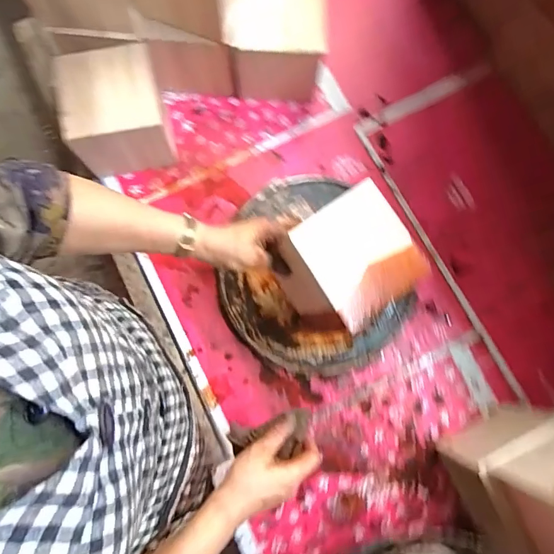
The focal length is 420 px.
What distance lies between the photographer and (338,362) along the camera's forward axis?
2.046 feet

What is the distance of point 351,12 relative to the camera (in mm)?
817

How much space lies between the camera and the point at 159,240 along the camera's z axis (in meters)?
0.458

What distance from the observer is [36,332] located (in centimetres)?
23.6

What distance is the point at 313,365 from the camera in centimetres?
62.5

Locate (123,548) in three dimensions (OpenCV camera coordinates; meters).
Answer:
(-0.090, 0.159, 0.256)

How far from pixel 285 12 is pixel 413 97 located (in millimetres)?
252

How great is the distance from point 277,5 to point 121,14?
231 millimetres

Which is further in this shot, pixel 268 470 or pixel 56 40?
pixel 56 40

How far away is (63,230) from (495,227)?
0.601 meters

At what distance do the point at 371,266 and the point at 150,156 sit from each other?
375mm

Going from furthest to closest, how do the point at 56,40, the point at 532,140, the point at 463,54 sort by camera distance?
1. the point at 463,54
2. the point at 532,140
3. the point at 56,40

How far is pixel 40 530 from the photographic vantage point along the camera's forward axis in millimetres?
211

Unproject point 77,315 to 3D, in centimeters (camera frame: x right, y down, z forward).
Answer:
(-12.6, 2.4, 26.8)

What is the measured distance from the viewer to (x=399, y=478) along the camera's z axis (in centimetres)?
62.4

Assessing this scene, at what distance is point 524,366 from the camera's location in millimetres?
646

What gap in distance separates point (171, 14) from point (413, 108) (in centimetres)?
41.0

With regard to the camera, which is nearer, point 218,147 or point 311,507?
point 311,507

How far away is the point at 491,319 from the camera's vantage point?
0.656 m

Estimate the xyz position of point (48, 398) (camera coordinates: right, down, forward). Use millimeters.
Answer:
(-116, 61, 217)

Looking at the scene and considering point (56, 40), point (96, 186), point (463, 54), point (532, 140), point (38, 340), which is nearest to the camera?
point (38, 340)

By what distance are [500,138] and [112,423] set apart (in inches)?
26.56

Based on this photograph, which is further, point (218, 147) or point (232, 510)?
point (218, 147)
